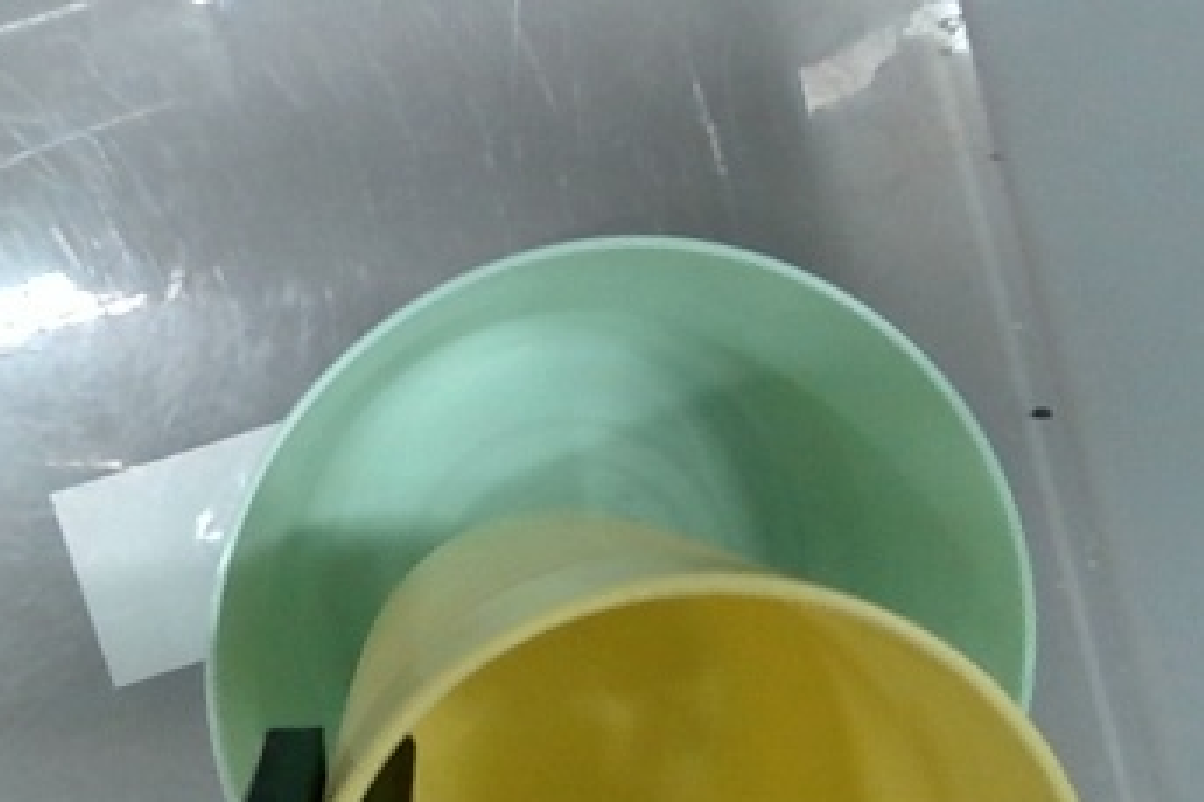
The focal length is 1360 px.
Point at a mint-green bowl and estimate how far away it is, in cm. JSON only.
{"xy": [698, 390], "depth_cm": 23.3}
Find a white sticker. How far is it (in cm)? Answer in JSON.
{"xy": [152, 527], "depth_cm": 23.2}
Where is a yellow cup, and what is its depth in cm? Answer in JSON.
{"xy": [659, 723], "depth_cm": 20.5}
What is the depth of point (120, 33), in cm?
22.6
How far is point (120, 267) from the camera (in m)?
0.229
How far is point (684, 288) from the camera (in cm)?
20.4
